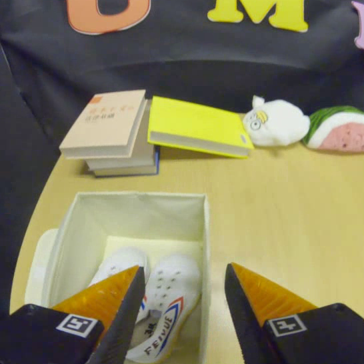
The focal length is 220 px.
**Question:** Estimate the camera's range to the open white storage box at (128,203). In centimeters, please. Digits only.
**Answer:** 30.1

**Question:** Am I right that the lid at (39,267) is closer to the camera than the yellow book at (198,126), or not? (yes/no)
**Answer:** yes

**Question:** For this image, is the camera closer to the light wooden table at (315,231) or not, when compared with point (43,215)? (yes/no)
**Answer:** yes

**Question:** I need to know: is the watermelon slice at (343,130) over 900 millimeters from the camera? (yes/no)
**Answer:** no

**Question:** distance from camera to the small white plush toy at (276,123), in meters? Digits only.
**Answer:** 0.501

